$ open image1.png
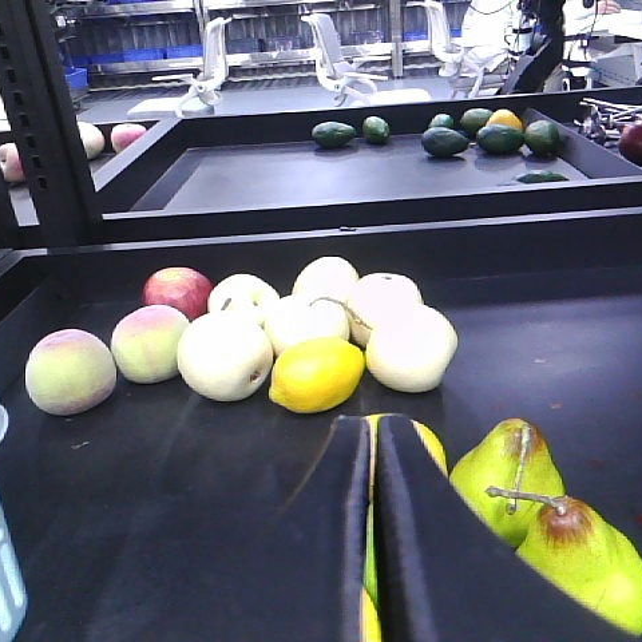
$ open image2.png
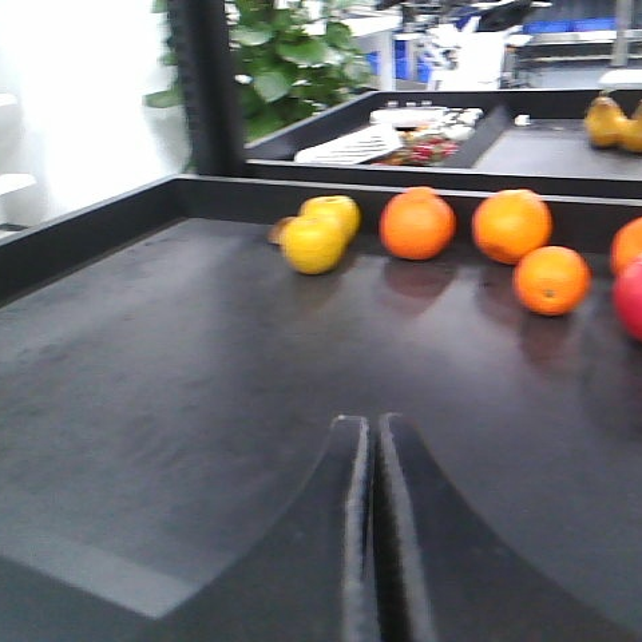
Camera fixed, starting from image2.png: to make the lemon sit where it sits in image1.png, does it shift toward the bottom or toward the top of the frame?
toward the bottom
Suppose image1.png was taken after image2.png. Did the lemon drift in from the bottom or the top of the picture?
the top
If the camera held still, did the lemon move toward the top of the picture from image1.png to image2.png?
yes
